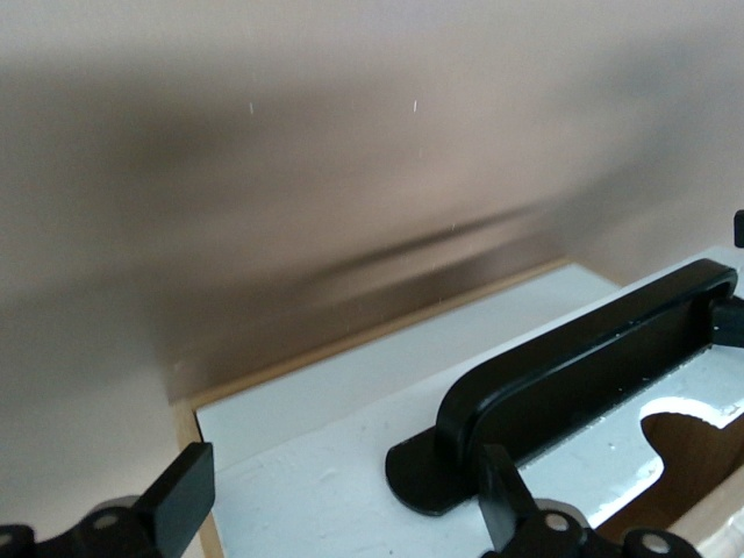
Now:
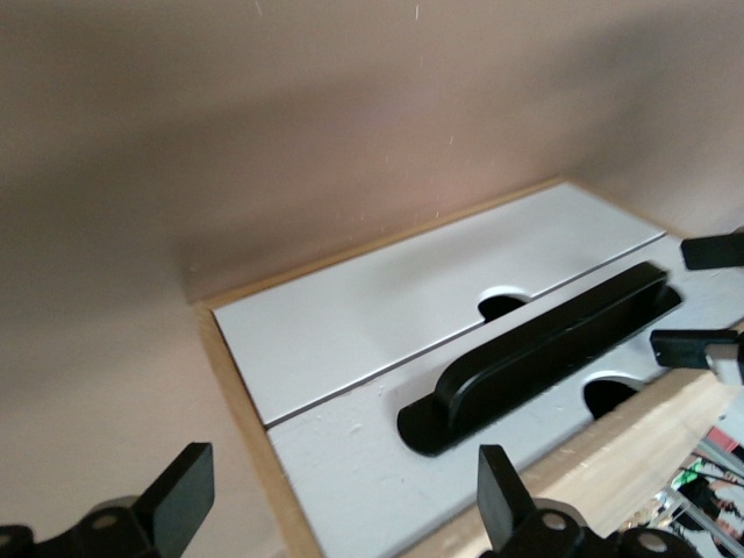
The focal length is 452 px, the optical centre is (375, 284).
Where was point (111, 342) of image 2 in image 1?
[80, 448]
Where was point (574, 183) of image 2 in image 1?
[582, 264]
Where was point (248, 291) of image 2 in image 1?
[235, 387]
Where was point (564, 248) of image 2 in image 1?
hidden
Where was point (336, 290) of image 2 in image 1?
[330, 387]
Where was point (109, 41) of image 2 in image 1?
[92, 144]
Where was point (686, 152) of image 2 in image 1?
[695, 227]
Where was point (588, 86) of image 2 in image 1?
[592, 168]
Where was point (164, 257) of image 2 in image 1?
[143, 356]
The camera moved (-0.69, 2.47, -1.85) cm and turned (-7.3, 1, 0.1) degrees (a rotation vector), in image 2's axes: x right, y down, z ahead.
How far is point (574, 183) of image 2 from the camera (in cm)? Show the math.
In image 1: (582, 264)
Lens distortion: small
With the camera's turn undone = (582, 264) rotated by (7.3, -1, -0.1) degrees = (575, 206)
Parallax in y = 206 − 183 = 23 px
Pixels from centre = 206 − 284 = -78 px
Depth = (focal length × move down − pixels from centre × move ahead) / parallax = (452 × 2.47 − (-78) × (-1.85)) / 23 = (1116.44 − 144.3) / 23 = 972.14 / 23 = 42.3 cm
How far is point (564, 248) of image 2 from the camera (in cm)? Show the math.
In image 1: hidden, so can't triangulate
Depth ≈ 33.8 cm
